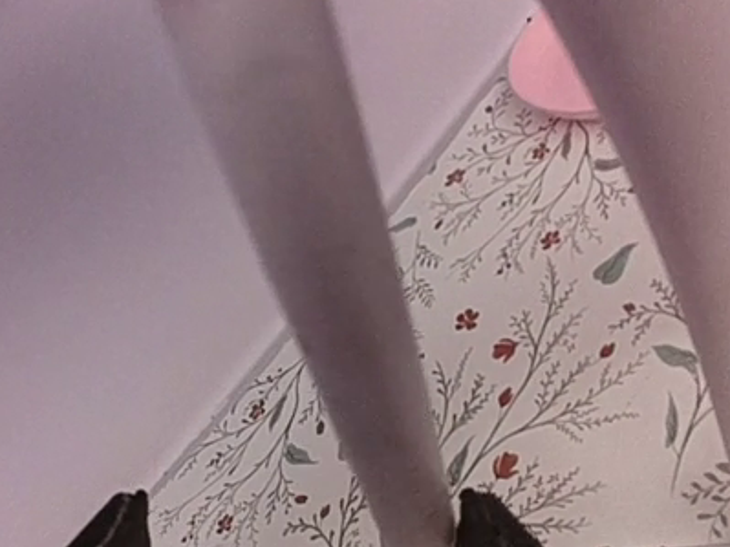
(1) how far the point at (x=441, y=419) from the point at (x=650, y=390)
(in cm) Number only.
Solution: 12.2
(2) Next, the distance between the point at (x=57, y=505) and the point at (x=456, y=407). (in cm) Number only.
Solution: 34.3
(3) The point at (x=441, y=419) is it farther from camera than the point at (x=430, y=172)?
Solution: No
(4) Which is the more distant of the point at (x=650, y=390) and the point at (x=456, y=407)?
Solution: point at (x=456, y=407)
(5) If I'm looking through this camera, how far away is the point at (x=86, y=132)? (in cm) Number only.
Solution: 40.6
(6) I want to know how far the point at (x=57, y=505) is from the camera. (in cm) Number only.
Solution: 45.5
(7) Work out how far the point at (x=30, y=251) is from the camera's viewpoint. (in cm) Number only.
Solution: 40.4
